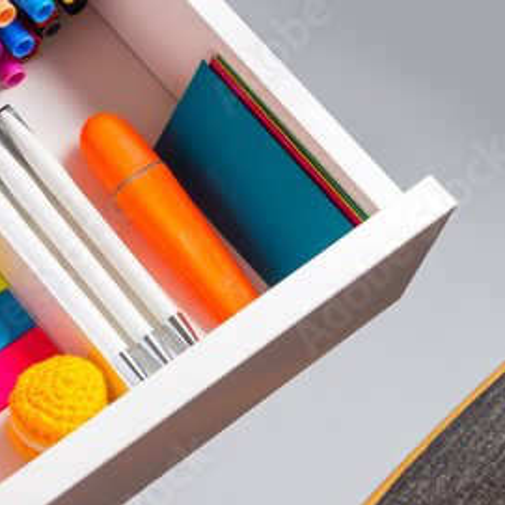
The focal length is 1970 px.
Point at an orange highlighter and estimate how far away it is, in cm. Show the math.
Pixel: (164, 215)
Opposite edges: (90, 120), (239, 310)
Size in the image = √((239 - 90)² + (310 - 120)²) = 241 px
Actual size ≈ 10.8 cm
Depth = focal length × actual size / size in the image = 1970 × 10.8 / 241 = 88.3 cm
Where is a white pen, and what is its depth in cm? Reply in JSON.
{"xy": [68, 241], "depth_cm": 87.3}
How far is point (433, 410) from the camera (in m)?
1.040
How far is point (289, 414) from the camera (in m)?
1.056
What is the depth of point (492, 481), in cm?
96.8
